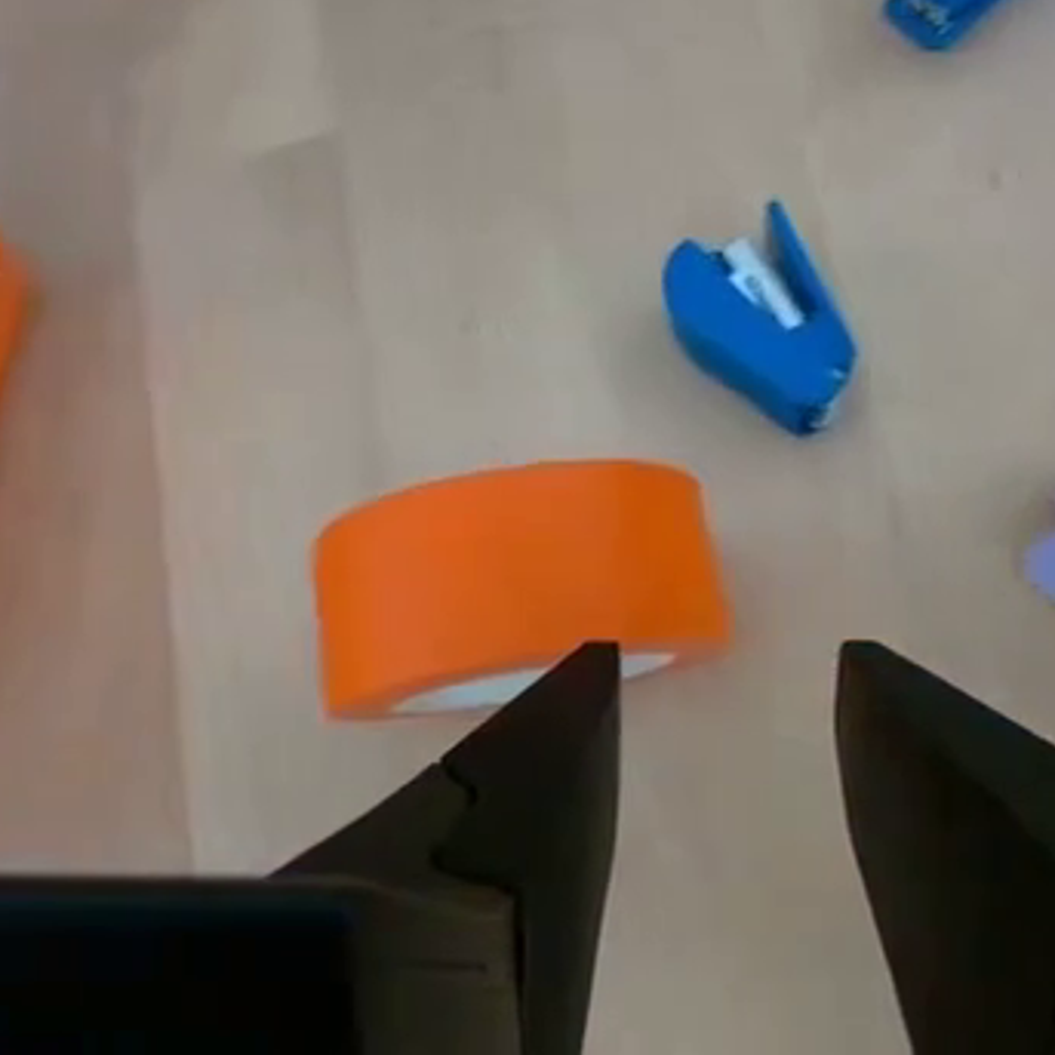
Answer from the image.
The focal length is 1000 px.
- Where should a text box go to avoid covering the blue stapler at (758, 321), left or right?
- Left.
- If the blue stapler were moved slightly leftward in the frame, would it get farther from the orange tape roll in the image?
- No.
